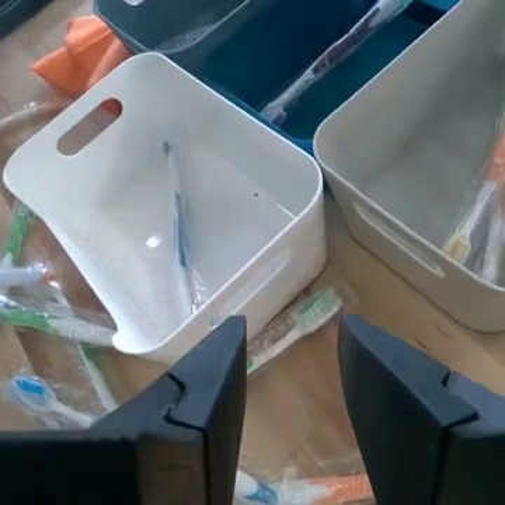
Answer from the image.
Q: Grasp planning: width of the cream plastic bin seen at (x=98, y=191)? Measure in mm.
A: 144 mm
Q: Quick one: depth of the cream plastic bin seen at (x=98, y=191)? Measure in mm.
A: 363 mm
